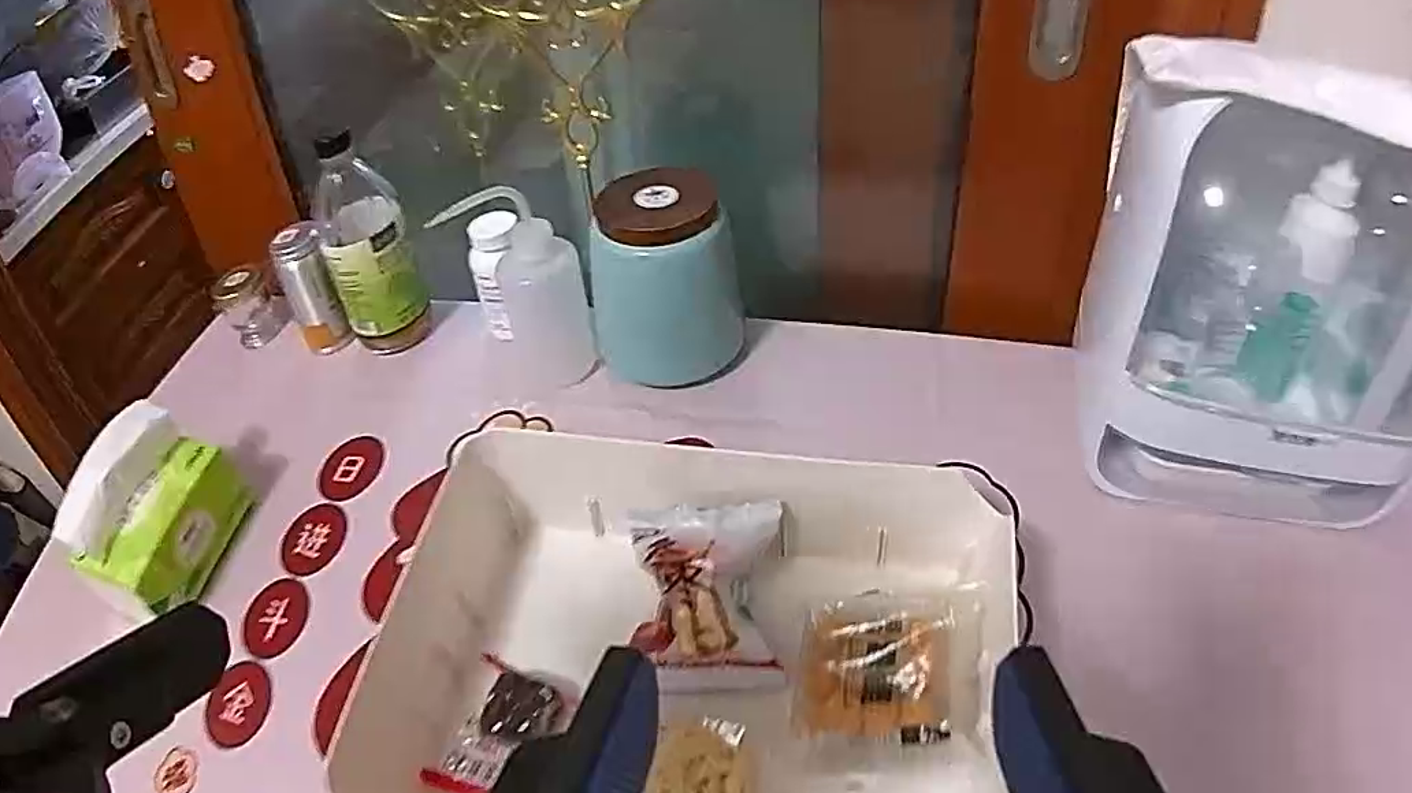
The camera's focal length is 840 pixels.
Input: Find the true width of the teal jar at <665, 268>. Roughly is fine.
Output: 10 cm.
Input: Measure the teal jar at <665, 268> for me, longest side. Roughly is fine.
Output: 16 cm.
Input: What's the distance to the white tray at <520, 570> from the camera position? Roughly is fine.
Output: 50 cm.
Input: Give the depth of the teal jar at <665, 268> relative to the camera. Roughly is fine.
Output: 54 cm.
